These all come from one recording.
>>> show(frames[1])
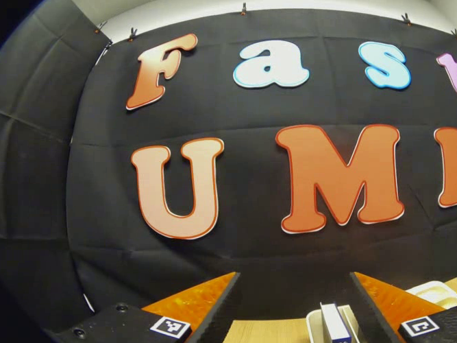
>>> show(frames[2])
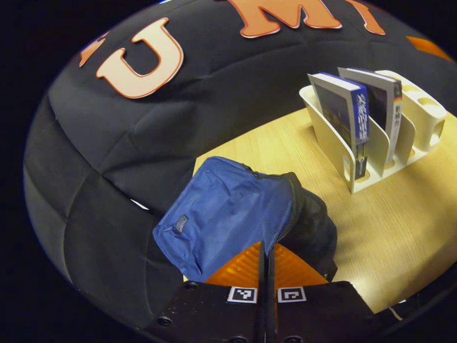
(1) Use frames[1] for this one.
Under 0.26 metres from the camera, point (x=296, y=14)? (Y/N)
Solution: N
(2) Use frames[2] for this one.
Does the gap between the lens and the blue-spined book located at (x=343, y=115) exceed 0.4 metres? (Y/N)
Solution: N
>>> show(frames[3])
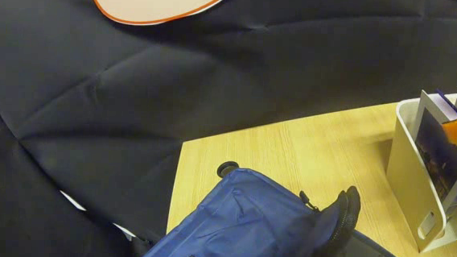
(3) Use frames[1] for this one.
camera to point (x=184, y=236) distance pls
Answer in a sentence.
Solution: The camera's distance to point (x=184, y=236) comes out to 0.625 metres.
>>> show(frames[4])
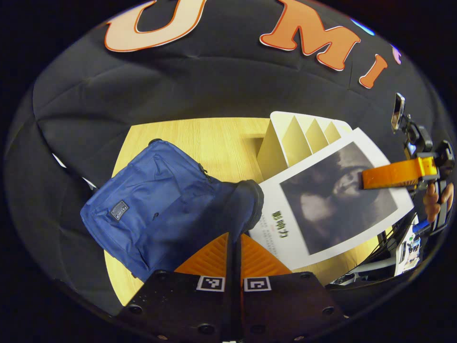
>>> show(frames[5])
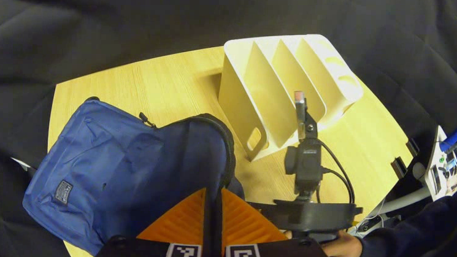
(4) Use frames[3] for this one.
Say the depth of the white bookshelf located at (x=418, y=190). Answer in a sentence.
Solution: The depth of the white bookshelf located at (x=418, y=190) is 0.318 metres.
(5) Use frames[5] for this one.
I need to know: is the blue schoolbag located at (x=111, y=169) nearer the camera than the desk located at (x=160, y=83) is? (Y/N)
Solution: Y
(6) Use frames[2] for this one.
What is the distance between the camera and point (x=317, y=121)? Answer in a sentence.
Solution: The camera sees point (x=317, y=121) at a depth of 0.313 metres.
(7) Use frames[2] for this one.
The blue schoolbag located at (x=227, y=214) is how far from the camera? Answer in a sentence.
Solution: The blue schoolbag located at (x=227, y=214) sits 0.306 metres from the camera.
